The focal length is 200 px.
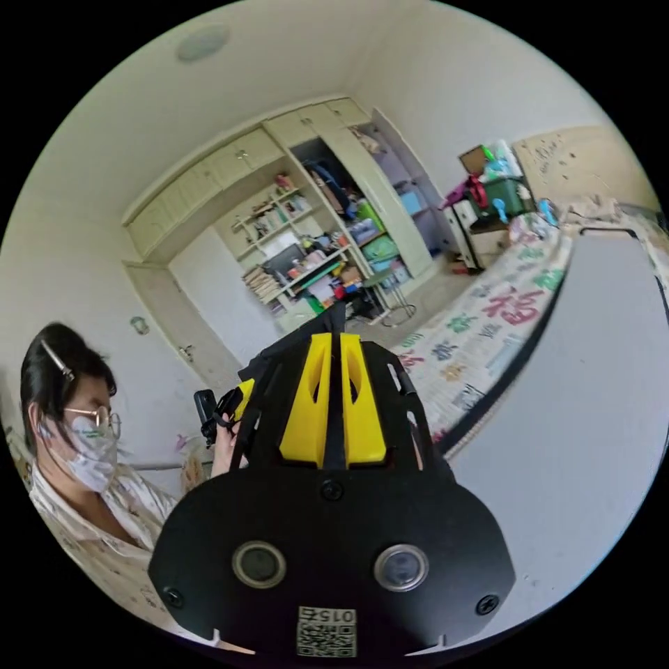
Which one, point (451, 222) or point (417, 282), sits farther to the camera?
point (417, 282)

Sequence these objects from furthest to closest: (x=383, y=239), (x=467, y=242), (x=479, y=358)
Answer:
(x=383, y=239), (x=467, y=242), (x=479, y=358)

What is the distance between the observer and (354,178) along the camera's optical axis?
7.948ft

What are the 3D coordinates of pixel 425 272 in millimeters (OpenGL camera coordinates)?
(1680, 1145, -3090)

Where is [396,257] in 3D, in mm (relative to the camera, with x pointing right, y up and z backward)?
(1134, 1358, -3030)

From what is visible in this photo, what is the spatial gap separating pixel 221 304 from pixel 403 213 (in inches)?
140.31

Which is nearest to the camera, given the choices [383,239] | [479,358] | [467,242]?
[479,358]

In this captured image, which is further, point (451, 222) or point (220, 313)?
point (220, 313)

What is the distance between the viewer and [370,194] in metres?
2.547

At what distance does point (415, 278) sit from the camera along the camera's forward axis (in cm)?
308.8

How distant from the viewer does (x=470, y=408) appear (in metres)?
0.500

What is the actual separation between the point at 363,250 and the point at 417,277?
1.037 m

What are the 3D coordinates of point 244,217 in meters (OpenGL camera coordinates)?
(-1.492, 2.103, -2.862)

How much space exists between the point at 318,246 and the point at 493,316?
9.370 ft

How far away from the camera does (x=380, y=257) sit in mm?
2968

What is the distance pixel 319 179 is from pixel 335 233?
89.8cm

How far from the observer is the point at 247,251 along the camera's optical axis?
3051 millimetres

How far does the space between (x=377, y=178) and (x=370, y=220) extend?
0.749 m

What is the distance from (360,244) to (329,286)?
2.859 ft

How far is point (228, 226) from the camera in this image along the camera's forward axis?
288.7 centimetres

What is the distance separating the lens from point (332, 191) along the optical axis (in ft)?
8.146

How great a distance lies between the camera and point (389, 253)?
294.2 cm
